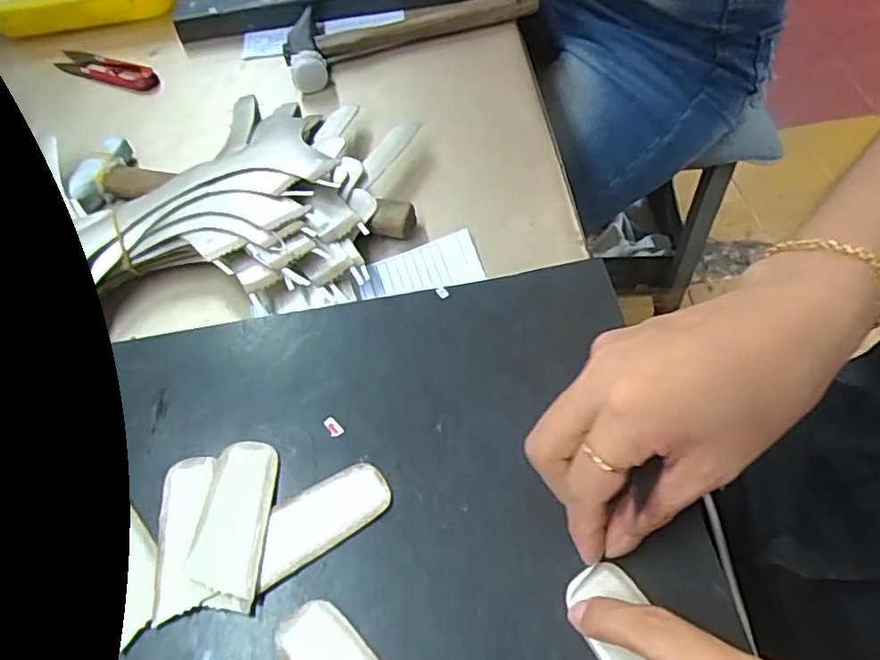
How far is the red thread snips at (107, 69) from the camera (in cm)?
54.4
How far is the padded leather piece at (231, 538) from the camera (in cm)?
28.9
